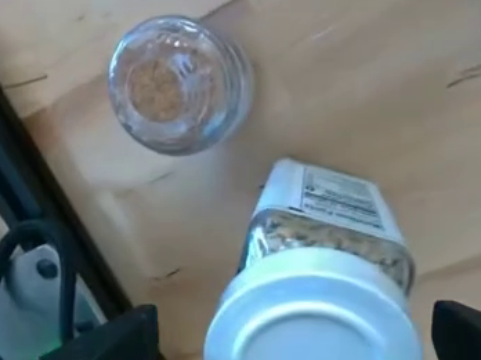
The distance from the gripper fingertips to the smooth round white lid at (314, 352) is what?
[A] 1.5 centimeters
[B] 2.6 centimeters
B
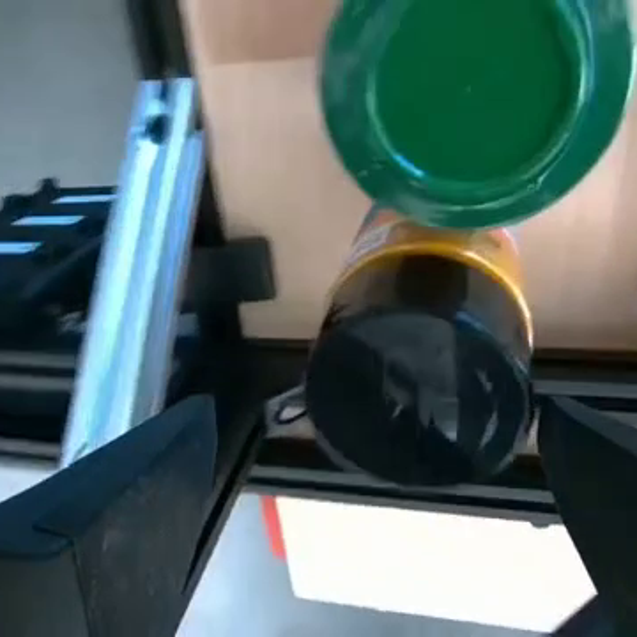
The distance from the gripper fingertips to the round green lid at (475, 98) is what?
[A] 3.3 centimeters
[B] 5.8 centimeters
B
